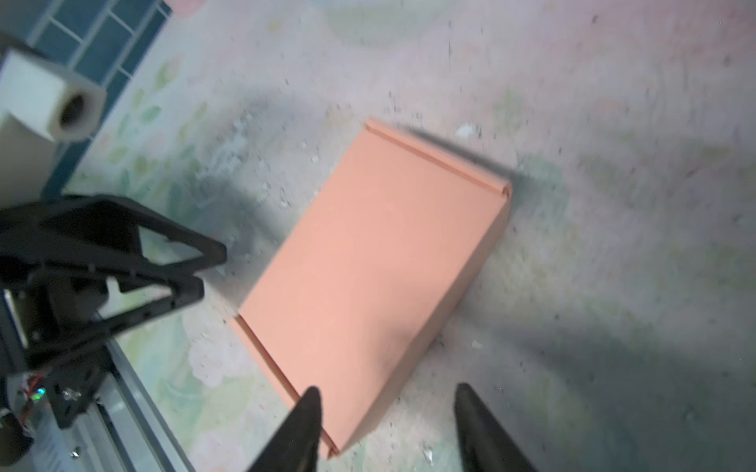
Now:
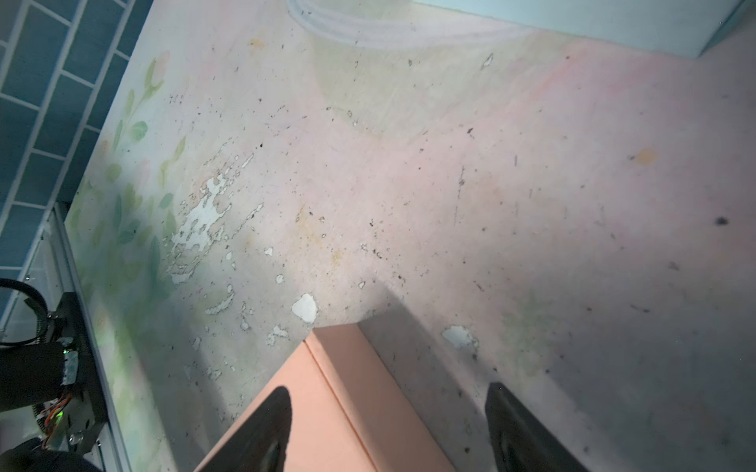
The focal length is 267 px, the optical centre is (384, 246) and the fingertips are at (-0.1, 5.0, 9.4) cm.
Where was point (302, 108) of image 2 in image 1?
[321, 49]
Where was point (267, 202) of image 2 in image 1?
[297, 114]
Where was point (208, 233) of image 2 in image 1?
[238, 156]
